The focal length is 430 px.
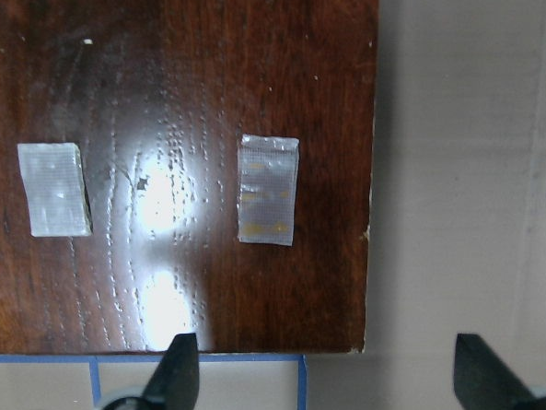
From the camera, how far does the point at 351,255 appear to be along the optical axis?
0.23 m

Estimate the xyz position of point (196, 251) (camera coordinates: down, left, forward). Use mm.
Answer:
(25, 41, 231)

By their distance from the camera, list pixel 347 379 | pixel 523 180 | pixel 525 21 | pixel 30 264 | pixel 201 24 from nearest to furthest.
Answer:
1. pixel 201 24
2. pixel 30 264
3. pixel 525 21
4. pixel 523 180
5. pixel 347 379

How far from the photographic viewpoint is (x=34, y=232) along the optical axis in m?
0.23

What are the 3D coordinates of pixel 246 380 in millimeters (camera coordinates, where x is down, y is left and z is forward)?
(187, 29, 457)

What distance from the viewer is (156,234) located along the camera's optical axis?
0.23m

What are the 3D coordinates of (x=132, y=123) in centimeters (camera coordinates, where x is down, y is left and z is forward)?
(-4.2, 7.1, 21.8)

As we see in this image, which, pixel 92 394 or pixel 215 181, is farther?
pixel 92 394

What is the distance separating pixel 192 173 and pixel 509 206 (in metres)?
0.34

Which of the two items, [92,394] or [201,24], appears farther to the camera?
[92,394]

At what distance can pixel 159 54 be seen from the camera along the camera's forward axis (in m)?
0.21

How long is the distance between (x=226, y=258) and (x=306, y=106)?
0.09 m

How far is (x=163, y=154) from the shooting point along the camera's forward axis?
0.726ft

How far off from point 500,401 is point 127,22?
21.7 centimetres

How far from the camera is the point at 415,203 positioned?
415 mm

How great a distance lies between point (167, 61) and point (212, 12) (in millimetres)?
32

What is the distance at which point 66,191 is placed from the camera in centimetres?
22.3

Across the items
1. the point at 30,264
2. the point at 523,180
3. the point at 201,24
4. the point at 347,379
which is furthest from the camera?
the point at 347,379

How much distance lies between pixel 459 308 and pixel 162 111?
0.37 meters

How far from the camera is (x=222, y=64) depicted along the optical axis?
8.41 inches

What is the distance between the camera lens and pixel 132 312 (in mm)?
237

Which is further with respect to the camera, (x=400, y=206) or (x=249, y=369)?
(x=249, y=369)

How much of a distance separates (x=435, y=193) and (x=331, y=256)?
0.23m
